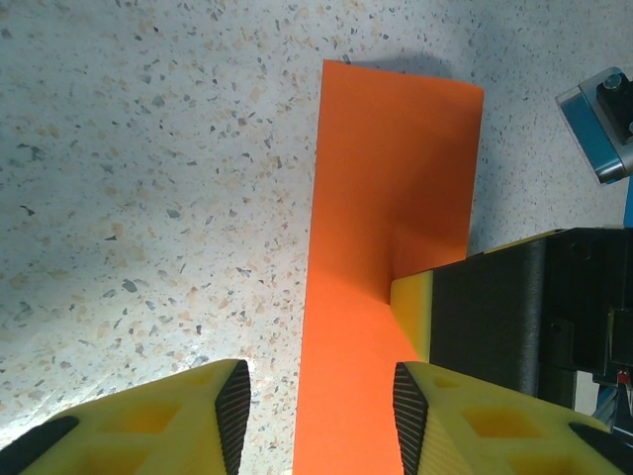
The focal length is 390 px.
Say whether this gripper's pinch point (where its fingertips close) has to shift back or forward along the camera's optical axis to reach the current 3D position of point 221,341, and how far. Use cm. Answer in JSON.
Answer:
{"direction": "forward", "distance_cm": 5.1}

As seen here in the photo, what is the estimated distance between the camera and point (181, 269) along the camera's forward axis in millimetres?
130

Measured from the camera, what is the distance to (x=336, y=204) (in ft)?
0.558

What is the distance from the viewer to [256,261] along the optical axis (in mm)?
149

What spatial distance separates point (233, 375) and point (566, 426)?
2.37 inches

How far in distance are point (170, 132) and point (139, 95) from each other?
0.013m

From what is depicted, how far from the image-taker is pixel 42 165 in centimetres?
10.2

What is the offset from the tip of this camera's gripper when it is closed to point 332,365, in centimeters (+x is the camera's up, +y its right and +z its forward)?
(-2.7, 0.6, 8.9)

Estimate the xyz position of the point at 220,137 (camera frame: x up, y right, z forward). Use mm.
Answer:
(35, -33, 133)

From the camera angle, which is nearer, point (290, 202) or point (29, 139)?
point (29, 139)

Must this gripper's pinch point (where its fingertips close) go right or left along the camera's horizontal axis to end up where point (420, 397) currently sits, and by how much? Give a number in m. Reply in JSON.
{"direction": "right", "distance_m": 0.018}

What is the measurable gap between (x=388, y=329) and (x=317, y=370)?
1.69 inches

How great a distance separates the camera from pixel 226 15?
0.129 m

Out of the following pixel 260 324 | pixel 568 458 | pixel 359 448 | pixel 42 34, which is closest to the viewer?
pixel 568 458

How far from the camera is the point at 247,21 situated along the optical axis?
0.439ft

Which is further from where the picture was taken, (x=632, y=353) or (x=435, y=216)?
(x=435, y=216)

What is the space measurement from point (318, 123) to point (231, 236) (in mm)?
59

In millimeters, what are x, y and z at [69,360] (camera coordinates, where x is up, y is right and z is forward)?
(-36, -73, 112)

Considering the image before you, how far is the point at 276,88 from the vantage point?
5.68 inches

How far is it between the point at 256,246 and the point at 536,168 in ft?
0.834

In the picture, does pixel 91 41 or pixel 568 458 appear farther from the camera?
pixel 91 41

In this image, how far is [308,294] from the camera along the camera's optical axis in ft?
0.549

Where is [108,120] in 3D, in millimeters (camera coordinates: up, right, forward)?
(34, -60, 111)

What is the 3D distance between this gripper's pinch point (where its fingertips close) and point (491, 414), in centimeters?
3.9

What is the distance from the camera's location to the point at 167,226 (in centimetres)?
12.6

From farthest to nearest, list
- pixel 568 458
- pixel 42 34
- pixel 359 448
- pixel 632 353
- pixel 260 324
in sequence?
1. pixel 359 448
2. pixel 260 324
3. pixel 632 353
4. pixel 42 34
5. pixel 568 458

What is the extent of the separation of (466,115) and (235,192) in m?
0.144
